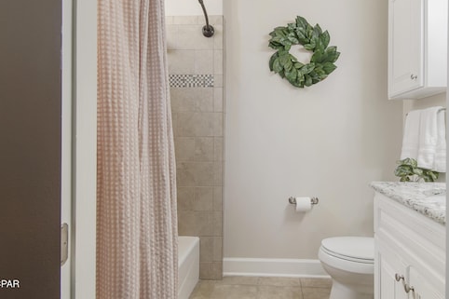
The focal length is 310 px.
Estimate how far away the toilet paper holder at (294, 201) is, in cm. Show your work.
Opposite edges: (288, 200), (318, 201)
Physical span ≈ 24.4 cm
Span in pixels = √((318 - 288)² + (201 - 200)²) = 30 px
Distance = focal length × physical span / span in pixels = 310 × 24.4 / 30 = 252.1 cm
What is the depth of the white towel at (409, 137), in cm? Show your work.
Opposite edges: (413, 110), (408, 157)
Physical span ≈ 29.8 cm
Span in pixels = √((413 - 408)² + (157 - 110)²) = 47 px
Distance = focal length × physical span / span in pixels = 310 × 29.8 / 47 = 196.6 cm
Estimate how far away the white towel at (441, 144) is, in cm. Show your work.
Opposite edges: (440, 108), (440, 172)
Physical span ≈ 34.9 cm
Span in pixels = 172 - 108 = 64 px
Distance = focal length × physical span / span in pixels = 310 × 34.9 / 64 = 169.0 cm
